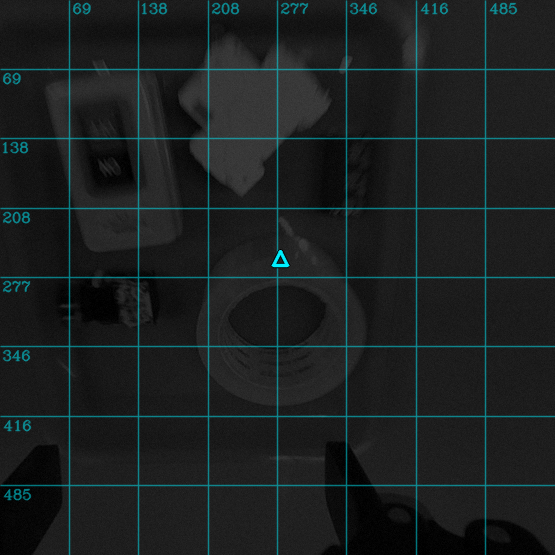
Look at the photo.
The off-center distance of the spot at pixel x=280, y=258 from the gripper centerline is 4.5 cm right.
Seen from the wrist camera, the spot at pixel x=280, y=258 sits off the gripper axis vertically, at 6.7 cm up.
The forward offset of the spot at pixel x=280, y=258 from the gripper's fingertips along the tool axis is 11.4 cm.
